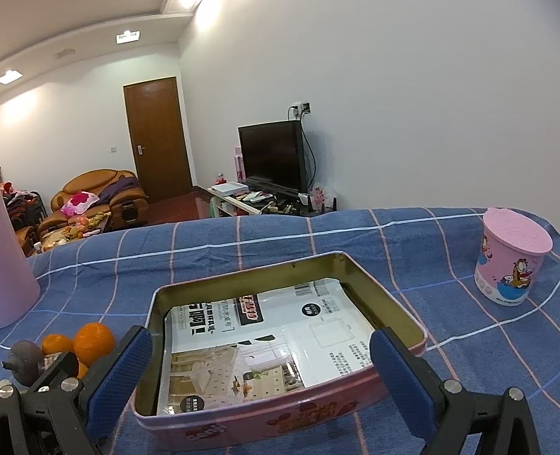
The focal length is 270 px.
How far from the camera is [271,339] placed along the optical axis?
0.229 meters

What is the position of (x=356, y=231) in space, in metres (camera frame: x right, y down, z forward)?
(0.095, 0.004, 0.321)

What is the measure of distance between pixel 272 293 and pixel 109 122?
438.5 centimetres

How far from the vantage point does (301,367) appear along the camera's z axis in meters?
0.193

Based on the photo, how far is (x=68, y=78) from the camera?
8.750 ft

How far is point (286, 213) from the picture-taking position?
1.498 meters

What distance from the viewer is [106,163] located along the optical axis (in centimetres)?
341.7

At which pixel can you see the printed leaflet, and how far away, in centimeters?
(278, 334), 23.3 centimeters

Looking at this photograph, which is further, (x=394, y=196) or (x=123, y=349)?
(x=394, y=196)

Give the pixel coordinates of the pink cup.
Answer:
(513, 265)

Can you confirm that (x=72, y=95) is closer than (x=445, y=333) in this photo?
No

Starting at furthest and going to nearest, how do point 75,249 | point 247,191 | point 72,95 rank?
point 72,95 → point 247,191 → point 75,249

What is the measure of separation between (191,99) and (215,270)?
12.951ft

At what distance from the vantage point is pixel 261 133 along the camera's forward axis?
1.808 m

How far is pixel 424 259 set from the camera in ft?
0.989

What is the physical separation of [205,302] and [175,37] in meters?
4.731

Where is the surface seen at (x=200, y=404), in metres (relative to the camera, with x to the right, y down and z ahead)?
(-0.059, 0.134, 0.161)

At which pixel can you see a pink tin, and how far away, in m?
(287,425), 0.135 m

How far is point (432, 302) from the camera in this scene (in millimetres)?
250

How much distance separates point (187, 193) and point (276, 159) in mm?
3045
